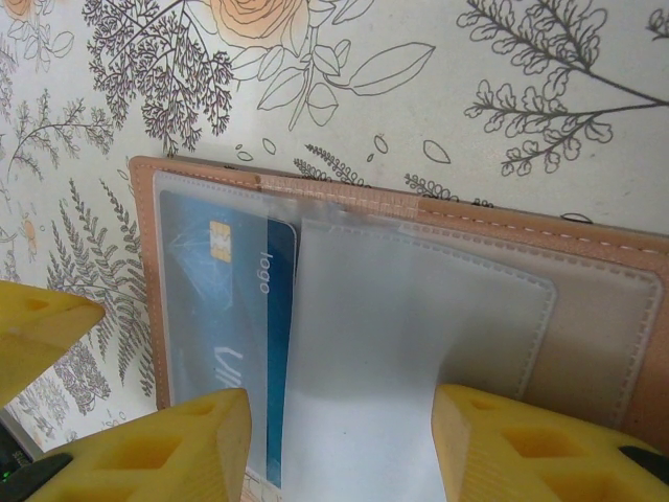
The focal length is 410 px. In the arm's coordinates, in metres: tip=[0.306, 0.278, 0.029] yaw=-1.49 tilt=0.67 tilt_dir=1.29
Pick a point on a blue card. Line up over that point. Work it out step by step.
Blue card: pixel (228, 258)
Spot straight below the gripper: (370, 383)
Gap right in the image ≈ -0.048 m
Gap up in the image ≈ 0.027 m
Image right, in the arm's axes = (cos(yaw), sin(yaw)) = (cos(-1.49), sin(-1.49)) = (0.081, -0.997)
Image up, in the arm's axes = (-sin(yaw), cos(yaw)) = (0.997, 0.081)
Move = gap right × image right + gap up × image up = -0.048 × (0.081, -0.997) + 0.027 × (0.997, 0.081) = (0.023, 0.050) m
Target = tip + move = (0.306, 0.278) + (0.023, 0.050) = (0.329, 0.328) m
Distance to move = √(0.023² + 0.050²) = 0.055 m
Lined up before the move (within 0.02 m)? 0.055 ≥ 0.02, so no
